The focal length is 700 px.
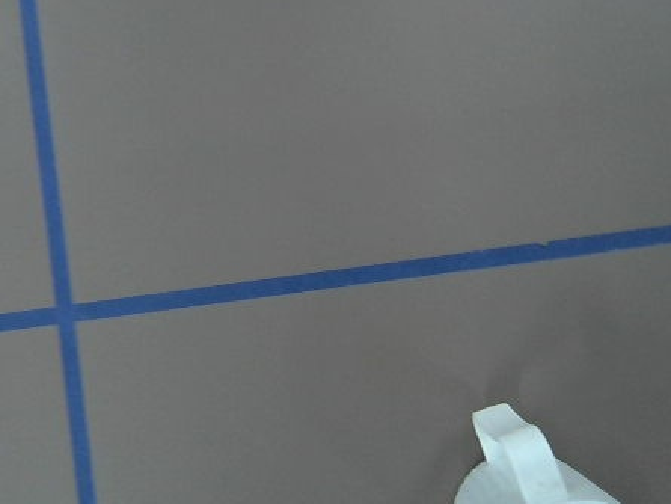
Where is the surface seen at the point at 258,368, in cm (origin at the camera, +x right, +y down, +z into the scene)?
(-4.2, 6.4, 38.6)

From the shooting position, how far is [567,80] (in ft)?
1.285

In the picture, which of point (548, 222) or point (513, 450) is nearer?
point (513, 450)

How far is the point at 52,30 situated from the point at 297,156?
0.159 meters

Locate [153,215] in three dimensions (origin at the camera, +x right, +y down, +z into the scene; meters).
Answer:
(-0.102, -0.021, 0.386)

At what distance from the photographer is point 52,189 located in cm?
38.6

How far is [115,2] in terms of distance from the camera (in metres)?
0.388

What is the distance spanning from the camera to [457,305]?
389 millimetres

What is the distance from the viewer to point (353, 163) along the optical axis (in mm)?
389

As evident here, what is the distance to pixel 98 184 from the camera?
386mm

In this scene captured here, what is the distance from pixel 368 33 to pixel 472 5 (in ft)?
0.197

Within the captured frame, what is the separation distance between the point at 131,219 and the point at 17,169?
72mm

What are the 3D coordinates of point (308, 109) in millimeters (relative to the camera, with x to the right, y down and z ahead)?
(-15, -80, 389)

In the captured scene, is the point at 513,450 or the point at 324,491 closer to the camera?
the point at 513,450

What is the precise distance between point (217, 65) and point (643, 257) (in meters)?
0.256

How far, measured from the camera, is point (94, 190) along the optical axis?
386mm

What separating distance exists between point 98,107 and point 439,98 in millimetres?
192

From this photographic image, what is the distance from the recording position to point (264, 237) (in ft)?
1.271

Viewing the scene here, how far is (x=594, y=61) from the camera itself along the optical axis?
0.392 metres

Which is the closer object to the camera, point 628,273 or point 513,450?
point 513,450

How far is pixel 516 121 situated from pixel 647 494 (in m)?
0.210
